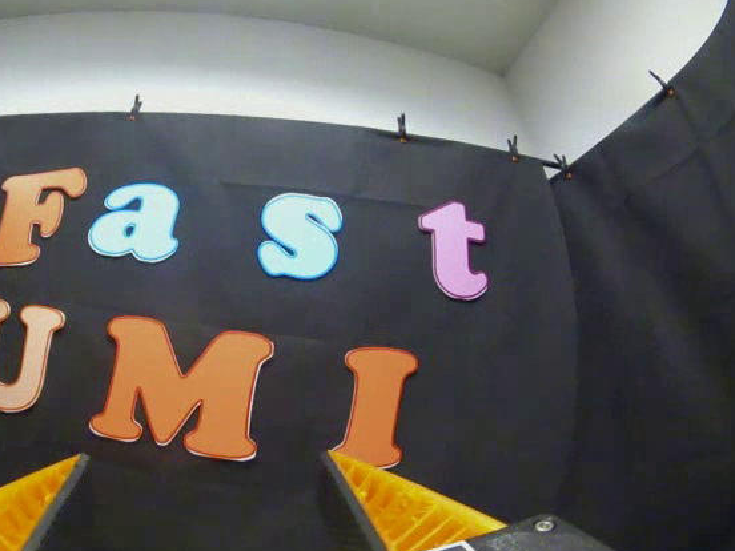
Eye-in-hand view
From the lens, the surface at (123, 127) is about 39.0 inches away.
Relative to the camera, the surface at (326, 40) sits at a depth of 89.3 inches.
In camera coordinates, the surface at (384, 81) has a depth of 88.6 inches.
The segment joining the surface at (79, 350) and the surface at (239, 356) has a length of 13.2 inches.
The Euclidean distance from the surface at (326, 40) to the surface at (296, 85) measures 23.3 inches.
